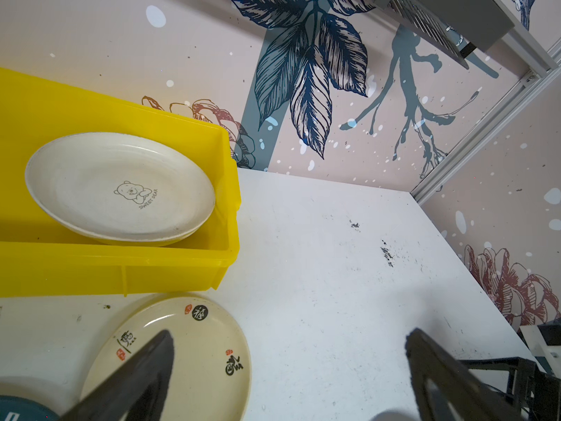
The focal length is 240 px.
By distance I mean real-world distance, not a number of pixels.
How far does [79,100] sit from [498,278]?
0.949 metres

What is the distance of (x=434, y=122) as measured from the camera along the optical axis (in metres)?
0.608

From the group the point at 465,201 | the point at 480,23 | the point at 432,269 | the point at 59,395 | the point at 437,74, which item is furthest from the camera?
the point at 465,201

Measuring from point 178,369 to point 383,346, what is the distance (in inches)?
11.73

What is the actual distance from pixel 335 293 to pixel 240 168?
0.303 metres

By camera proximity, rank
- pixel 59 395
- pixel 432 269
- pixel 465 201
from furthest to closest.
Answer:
pixel 465 201 → pixel 432 269 → pixel 59 395

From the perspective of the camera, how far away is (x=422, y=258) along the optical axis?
0.567m

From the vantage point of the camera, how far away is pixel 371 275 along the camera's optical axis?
0.465 meters

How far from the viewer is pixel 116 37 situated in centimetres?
32.7

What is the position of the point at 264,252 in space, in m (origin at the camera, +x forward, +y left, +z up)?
(0.398, 0.026, -0.066)

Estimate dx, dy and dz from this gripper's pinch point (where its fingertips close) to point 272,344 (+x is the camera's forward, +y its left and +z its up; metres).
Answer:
(0.218, 0.012, -0.114)

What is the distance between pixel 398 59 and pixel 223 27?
341mm

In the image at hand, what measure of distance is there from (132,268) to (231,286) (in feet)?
0.435

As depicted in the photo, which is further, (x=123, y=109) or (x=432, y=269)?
(x=432, y=269)

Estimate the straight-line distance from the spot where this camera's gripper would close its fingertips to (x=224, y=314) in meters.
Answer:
0.225

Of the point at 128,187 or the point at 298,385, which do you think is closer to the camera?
the point at 298,385

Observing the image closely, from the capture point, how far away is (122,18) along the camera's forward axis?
316 millimetres

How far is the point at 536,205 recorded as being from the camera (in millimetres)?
546

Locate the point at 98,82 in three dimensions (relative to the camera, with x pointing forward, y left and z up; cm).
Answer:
(35.6, 26.9, 17.8)

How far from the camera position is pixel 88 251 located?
207mm

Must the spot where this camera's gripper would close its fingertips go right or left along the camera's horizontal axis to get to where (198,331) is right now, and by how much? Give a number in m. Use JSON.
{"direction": "left", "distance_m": 0.098}

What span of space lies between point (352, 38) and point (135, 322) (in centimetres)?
51.1

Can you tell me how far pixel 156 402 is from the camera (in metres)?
0.086

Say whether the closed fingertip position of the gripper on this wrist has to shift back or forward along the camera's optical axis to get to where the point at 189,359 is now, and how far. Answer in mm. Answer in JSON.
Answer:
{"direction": "forward", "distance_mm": 171}

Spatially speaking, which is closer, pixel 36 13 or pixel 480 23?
pixel 480 23

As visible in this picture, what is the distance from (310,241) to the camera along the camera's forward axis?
0.457 meters

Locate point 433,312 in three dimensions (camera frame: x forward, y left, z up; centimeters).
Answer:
(46.7, -30.8, -19.0)
